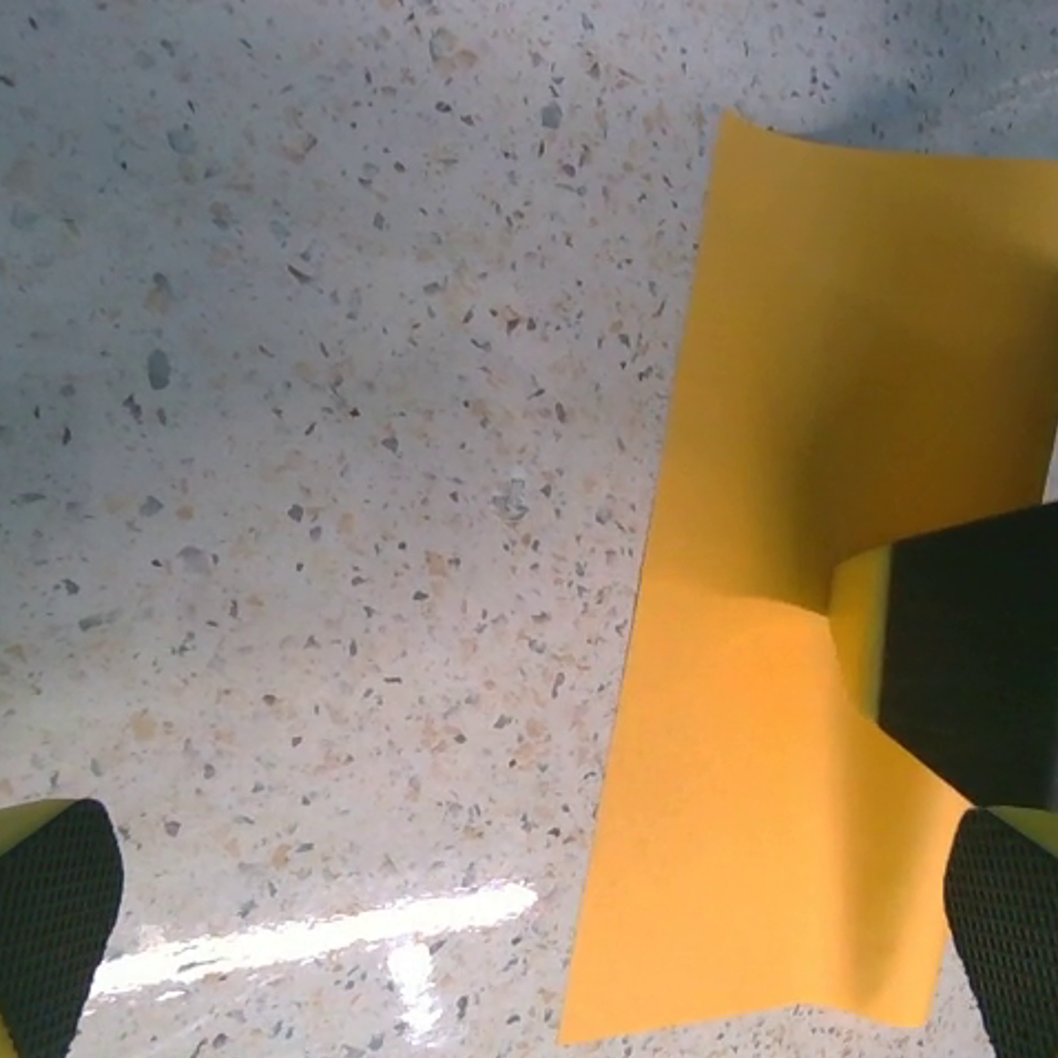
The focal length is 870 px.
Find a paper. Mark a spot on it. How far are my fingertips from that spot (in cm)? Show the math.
Where the fingertips would meet: at (529, 846), depth ≈ 9.3 cm
Paper: at (884, 299), depth ≈ 20.1 cm
Ahead = object depth - fingertip depth = 20.1 - 9.3 = 10.8 cm
Right of the fingertips ≈ 8.5 cm
Down from the fingertips ≈ -8.8 cm
Total distance = sqrt(ahead^2 + right^2 + down^2) = sqrt(10.8^2 + 8.5^2 + (-8.8)^2) = 16.3 cm
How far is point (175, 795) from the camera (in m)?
0.131
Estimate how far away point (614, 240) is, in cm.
16.7
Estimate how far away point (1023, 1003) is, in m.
0.079
